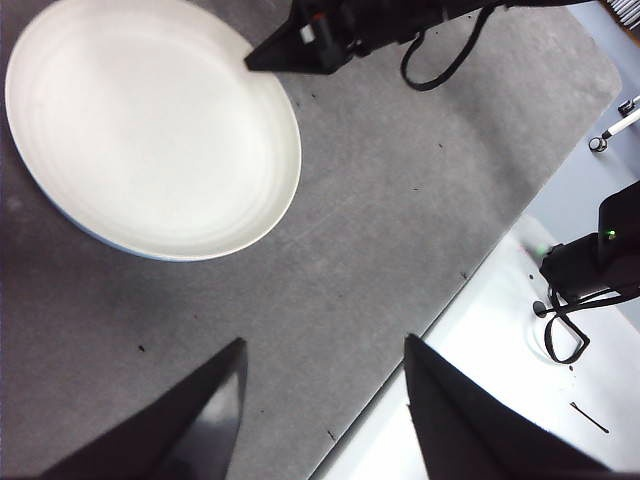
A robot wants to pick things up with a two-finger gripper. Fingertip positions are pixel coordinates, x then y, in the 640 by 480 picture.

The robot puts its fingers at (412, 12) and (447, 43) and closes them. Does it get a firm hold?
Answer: No

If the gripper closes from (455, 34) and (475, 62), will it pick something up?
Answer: Yes

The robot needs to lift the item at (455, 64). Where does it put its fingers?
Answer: [[444, 37], [479, 65]]

